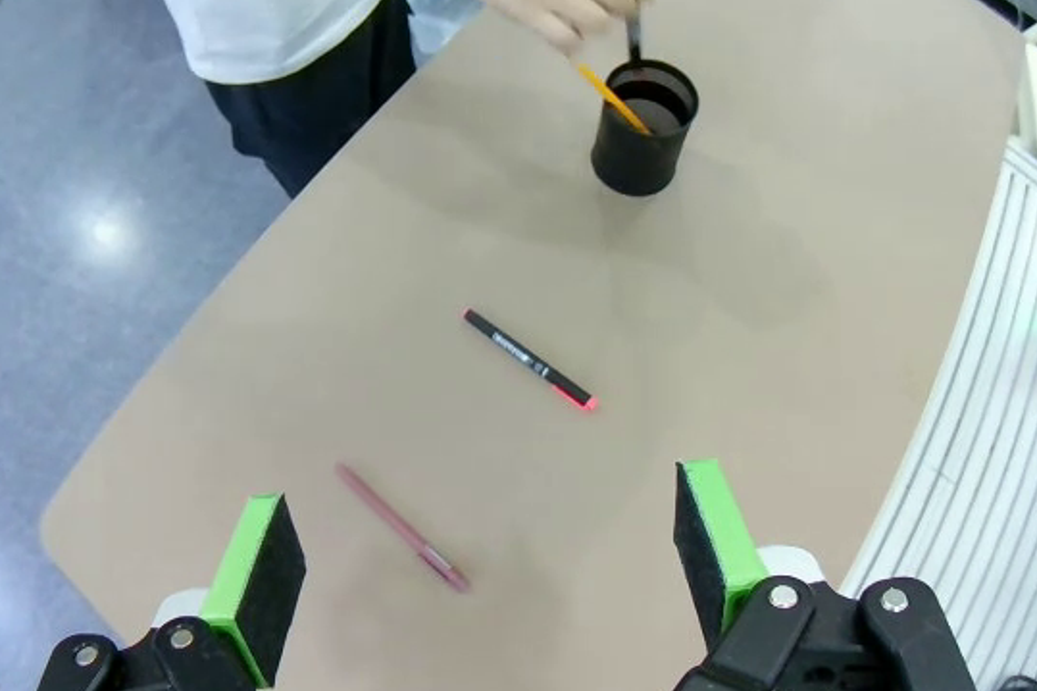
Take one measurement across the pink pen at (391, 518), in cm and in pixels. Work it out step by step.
Real size ~ 14.4 cm
Endpoints: (337, 467), (467, 590)
Size in the image = sqrt((467 - 337)**2 + (590 - 467)**2) = 179 px
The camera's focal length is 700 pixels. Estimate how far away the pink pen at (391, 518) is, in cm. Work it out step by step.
Distance = focal length * real size / size in the image = 700 * 14.4 / 179 = 56.3 cm
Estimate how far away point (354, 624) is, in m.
0.51
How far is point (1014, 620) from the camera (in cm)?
57.4
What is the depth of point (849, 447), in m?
0.54
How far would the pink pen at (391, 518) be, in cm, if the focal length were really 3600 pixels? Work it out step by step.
Distance = focal length * real size / size in the image = 3600 * 14.4 / 179 = 289.6 cm
